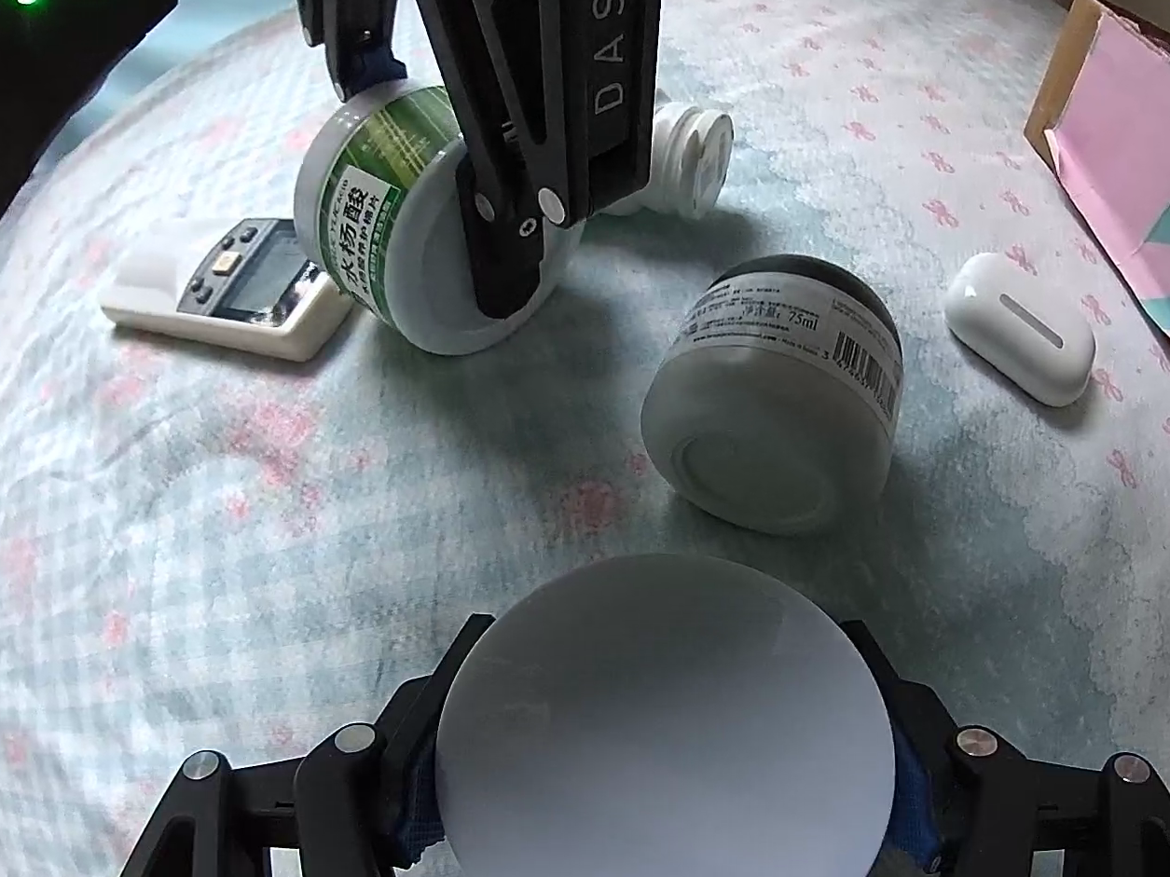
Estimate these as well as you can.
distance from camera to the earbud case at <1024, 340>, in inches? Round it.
It's 6 inches away.
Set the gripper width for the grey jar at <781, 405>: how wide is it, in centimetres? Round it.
Just about 5 centimetres.
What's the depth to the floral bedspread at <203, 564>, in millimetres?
About 126 millimetres from the camera.
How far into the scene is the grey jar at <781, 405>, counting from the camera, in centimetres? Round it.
It's roughly 10 centimetres from the lens.
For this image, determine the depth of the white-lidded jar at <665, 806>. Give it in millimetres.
I'd estimate 71 millimetres.
